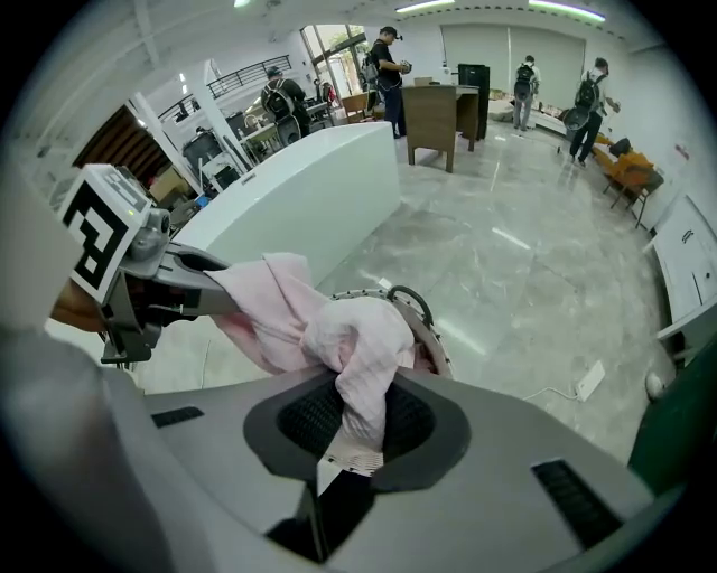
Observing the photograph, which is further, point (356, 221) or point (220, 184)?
point (220, 184)

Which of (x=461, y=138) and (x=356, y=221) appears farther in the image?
(x=461, y=138)

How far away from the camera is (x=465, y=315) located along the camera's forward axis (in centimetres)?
68.4

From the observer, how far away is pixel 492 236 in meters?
0.85

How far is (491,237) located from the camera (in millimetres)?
852

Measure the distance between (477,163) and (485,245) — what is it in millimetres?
1179

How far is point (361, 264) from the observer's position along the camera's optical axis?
0.97 m

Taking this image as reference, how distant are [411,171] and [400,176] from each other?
13.9 cm

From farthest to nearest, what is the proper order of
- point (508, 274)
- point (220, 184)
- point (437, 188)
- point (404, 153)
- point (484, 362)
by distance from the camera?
point (220, 184) → point (404, 153) → point (437, 188) → point (508, 274) → point (484, 362)

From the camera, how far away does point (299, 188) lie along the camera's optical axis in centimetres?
60.6

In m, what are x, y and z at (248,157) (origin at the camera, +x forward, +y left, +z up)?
(2.298, 1.982, 2.187)

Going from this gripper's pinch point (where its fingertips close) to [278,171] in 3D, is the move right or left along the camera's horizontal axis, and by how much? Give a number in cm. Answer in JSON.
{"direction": "left", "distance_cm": 39.8}

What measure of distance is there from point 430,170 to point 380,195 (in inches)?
33.37

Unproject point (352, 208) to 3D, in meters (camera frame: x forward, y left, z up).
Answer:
(0.864, 0.042, 0.382)

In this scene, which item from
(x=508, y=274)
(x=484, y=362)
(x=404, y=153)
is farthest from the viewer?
(x=404, y=153)

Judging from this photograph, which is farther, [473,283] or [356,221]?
[356,221]

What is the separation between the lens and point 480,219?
0.94 m

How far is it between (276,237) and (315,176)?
0.30 m

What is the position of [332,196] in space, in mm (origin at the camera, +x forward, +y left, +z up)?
(735, 129, 390)

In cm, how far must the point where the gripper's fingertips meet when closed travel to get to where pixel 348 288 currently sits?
80.2

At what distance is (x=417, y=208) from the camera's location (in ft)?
3.66

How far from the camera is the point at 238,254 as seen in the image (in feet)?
1.80

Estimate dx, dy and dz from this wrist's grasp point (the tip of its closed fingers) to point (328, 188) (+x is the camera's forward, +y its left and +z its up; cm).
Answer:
(59.5, 13.3, 46.5)

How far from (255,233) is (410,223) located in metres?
0.89

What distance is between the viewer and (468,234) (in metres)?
0.90

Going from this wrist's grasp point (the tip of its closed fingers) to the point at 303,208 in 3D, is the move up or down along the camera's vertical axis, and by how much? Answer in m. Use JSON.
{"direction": "up", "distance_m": 0.354}

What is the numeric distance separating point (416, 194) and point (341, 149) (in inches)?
30.87
